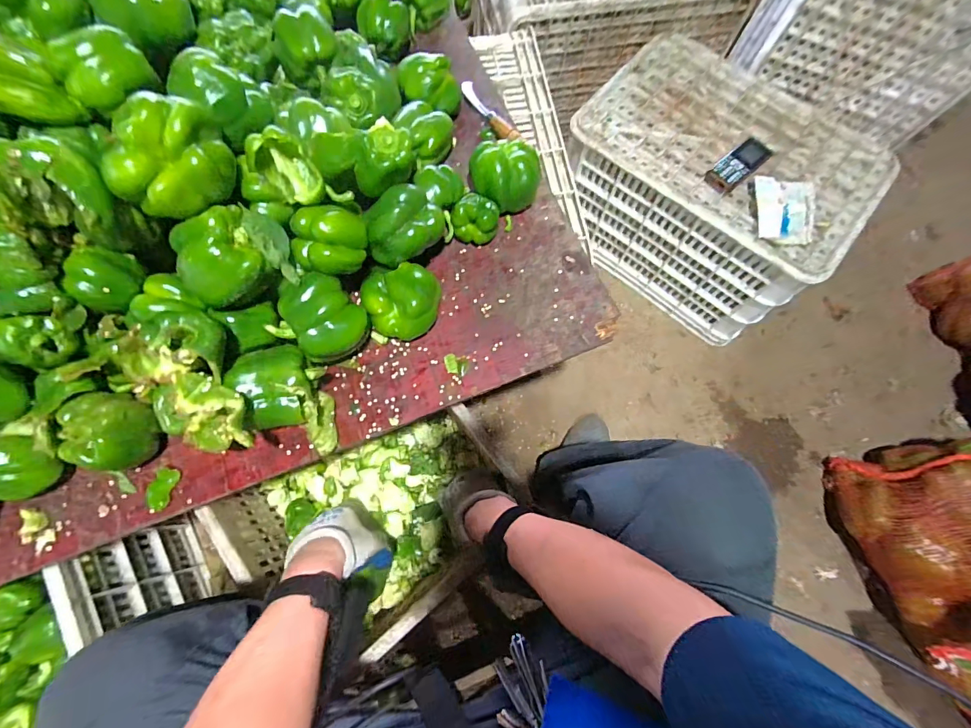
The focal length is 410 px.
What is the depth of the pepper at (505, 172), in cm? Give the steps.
Endpoints: (505, 139), (505, 214)
Physical size ≈ 10.4 cm
Size in pixels = 214 - 139 = 75 px
Depth = focal length × physical size / size in pixels = 410 × 10.4 / 75 = 56.9 cm
